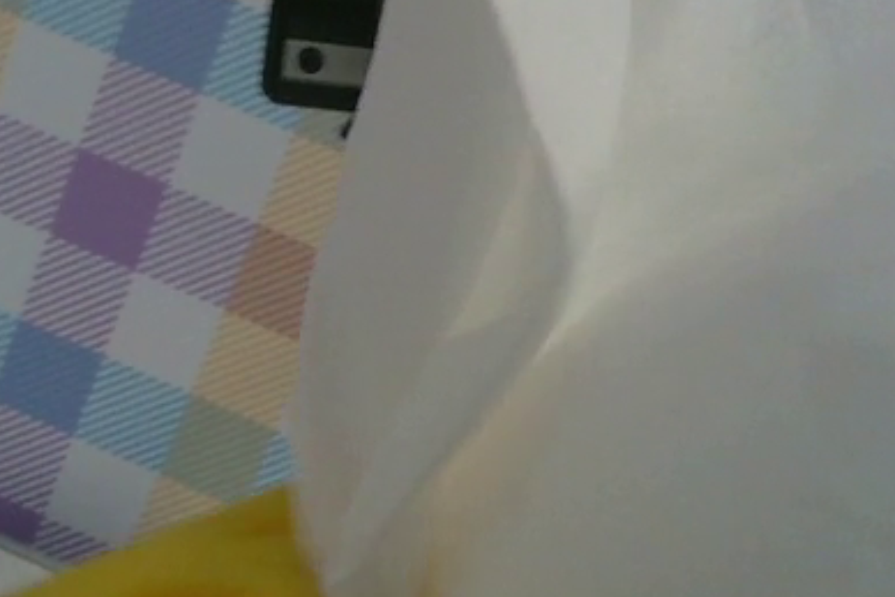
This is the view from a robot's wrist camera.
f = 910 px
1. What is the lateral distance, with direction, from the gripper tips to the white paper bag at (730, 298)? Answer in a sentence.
The arm's lateral step to align the jaws with the white paper bag is 0.023 m to the right.
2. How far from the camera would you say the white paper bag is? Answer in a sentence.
The white paper bag sits 0.064 m from the camera.
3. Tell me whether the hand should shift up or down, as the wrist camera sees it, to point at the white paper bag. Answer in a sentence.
For pointing at the white paper bag, the required shift in the wrist image is up.
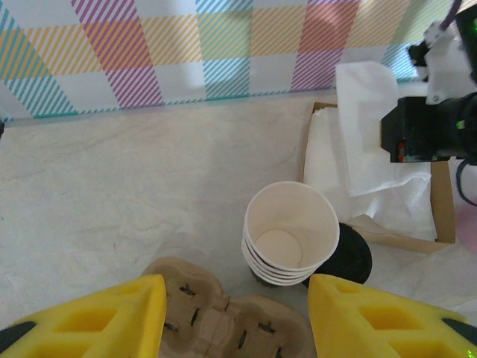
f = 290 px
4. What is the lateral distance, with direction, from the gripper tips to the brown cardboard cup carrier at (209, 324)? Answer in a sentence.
The arm's lateral step to align the jaws with the brown cardboard cup carrier at (209, 324) is 0.028 m to the left.
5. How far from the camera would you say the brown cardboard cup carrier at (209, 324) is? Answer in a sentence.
The brown cardboard cup carrier at (209, 324) sits 0.329 m from the camera.
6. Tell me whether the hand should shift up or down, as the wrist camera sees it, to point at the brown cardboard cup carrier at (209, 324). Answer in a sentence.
For pointing at the brown cardboard cup carrier at (209, 324), the required shift in the wrist image is down.
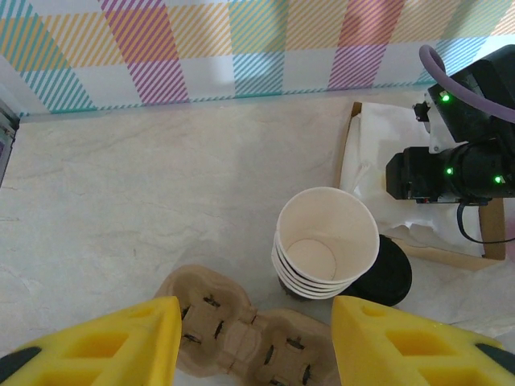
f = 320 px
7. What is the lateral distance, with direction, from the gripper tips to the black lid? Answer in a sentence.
The arm's lateral step to align the jaws with the black lid is 0.151 m to the right.
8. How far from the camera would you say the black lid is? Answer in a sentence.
The black lid sits 0.359 m from the camera.
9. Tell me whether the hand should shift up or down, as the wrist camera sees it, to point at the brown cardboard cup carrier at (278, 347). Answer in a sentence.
For pointing at the brown cardboard cup carrier at (278, 347), the required shift in the wrist image is down.
